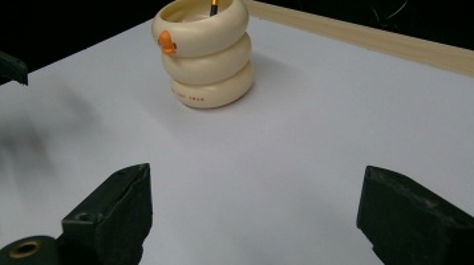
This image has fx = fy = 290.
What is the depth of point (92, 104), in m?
0.392
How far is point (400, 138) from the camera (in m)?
0.264
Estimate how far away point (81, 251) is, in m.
0.065
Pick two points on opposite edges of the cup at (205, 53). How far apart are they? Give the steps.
Physical size ≈ 9.3 cm
Opposite edges: (162, 56), (250, 50)
Apparent size = √((250 − 162)² + (56 − 50)²) = 88 px
